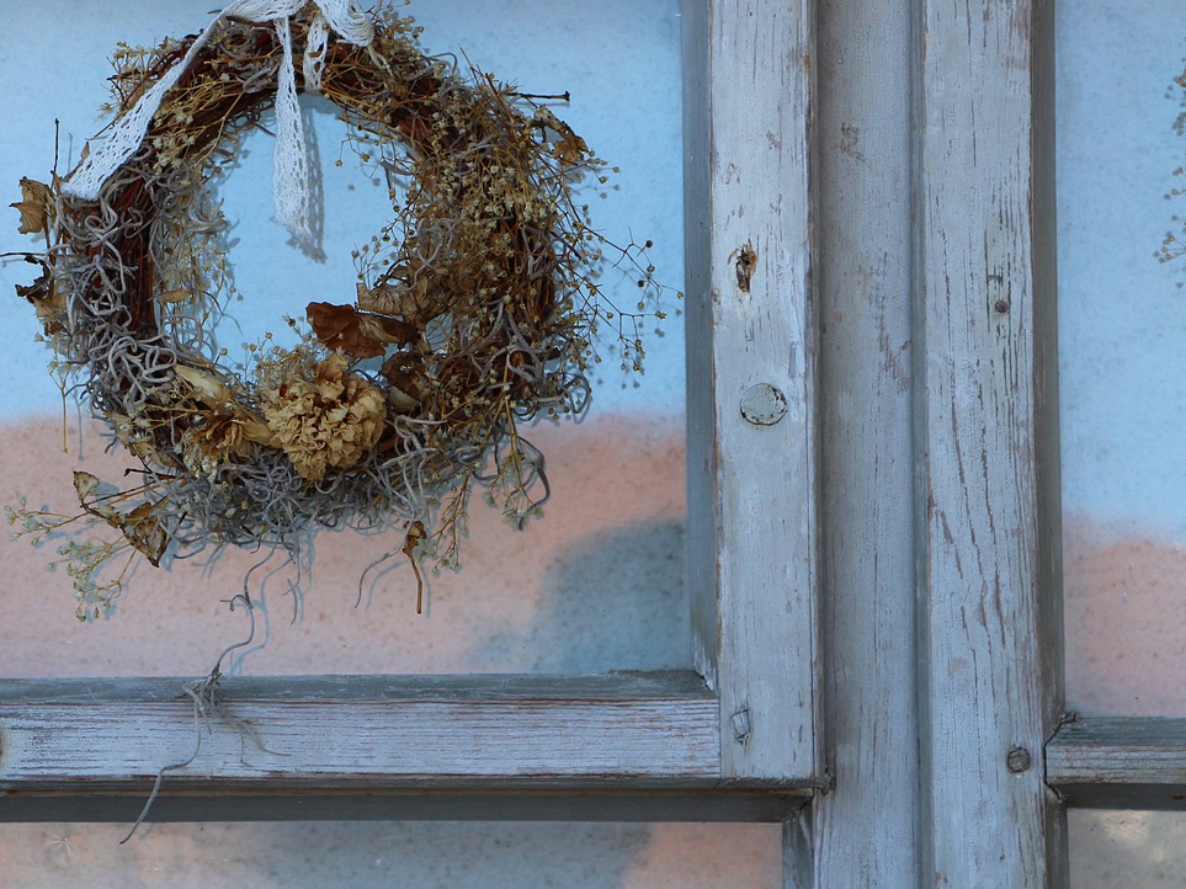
| the dried wreath at (354, 360) breadth | 0.224m |
| the hanging string at (277, 14) ↔ the dried wreath at (354, 360) distance | 0.132m |
